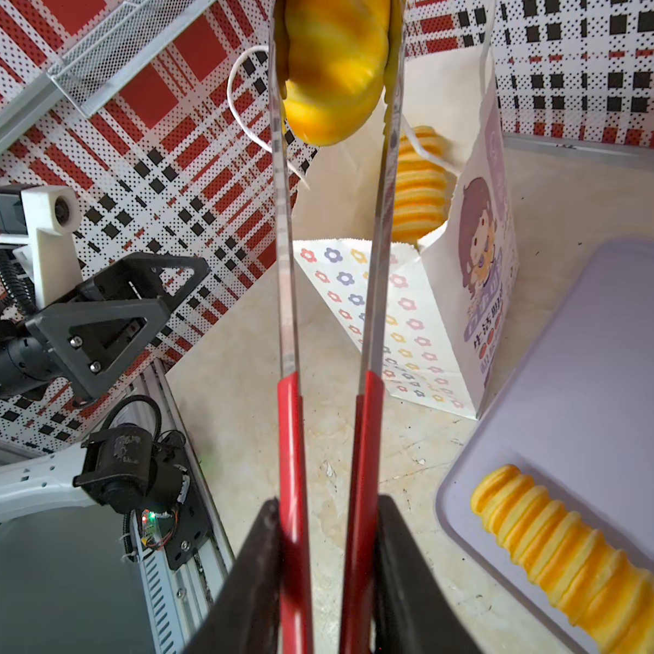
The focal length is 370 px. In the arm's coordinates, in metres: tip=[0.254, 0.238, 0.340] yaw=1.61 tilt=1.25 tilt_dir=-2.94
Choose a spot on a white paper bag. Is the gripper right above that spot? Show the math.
White paper bag: at (449, 282)
Going straight down, the gripper lands at: (323, 528)
Error right in the picture: about 0.049 m
Error up in the picture: about 0.164 m
Picture right, in the arm's axes = (cos(yaw), sin(yaw)) = (cos(1.61), sin(1.61)) = (-0.039, 0.999)
Picture up, in the arm's axes = (-sin(yaw), cos(yaw)) = (-0.999, -0.039)
Move = error right * picture right + error up * picture up = 0.049 * (-0.039, 0.999) + 0.164 * (-0.999, -0.039) = (-0.166, 0.043) m
New position = tip + move = (0.254, 0.238) + (-0.166, 0.043) = (0.088, 0.281) m
Distance to move = sqrt((-0.166)^2 + 0.043^2) = 0.171 m
Lined up (within 0.02 m)? 0.171 >= 0.02, so no
